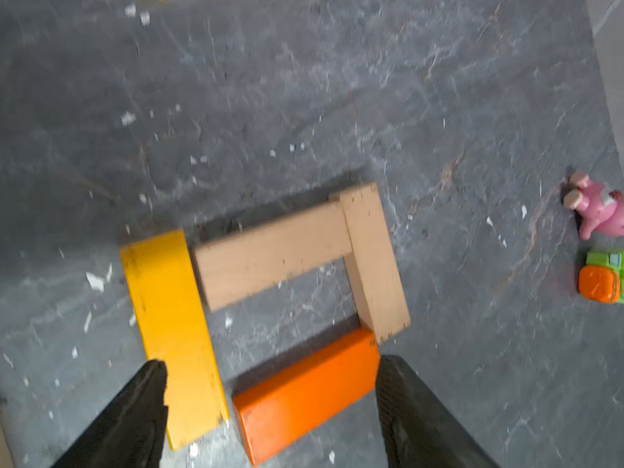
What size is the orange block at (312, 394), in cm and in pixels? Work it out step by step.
Physical size: about 8.8 cm
Endpoints: (243, 433), (379, 358)
Size in pixels = sqrt((379 - 243)^2 + (433 - 358)^2) = 155 px
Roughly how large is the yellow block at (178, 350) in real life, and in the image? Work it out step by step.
Physical size: about 8.9 cm
Endpoints: (150, 239), (201, 435)
Size in pixels = sqrt((201 - 150)^2 + (435 - 239)^2) = 203 px
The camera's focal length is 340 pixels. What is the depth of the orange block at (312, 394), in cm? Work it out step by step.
Distance = focal length * physical size / size in pixels = 340 * 8.8 / 155 = 19.3 cm
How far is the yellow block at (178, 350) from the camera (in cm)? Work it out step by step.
Distance = focal length * physical size / size in pixels = 340 * 8.9 / 203 = 14.9 cm
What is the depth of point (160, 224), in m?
0.172
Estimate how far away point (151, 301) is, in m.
0.154
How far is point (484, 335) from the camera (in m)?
0.261
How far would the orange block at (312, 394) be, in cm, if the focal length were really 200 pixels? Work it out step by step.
Distance = focal length * physical size / size in pixels = 200 * 8.8 / 155 = 11.4 cm
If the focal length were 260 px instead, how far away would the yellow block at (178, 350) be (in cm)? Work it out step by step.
Distance = focal length * physical size / size in pixels = 260 * 8.9 / 203 = 11.4 cm
